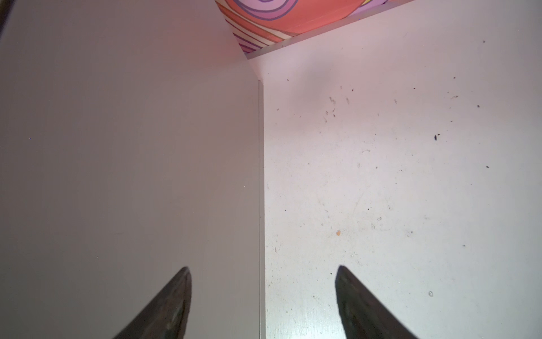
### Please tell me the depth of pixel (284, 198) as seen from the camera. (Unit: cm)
around 35.5 cm

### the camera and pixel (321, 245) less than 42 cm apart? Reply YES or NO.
YES

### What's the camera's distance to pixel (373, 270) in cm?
around 27.9 cm

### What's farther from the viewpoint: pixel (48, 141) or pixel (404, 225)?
pixel (404, 225)

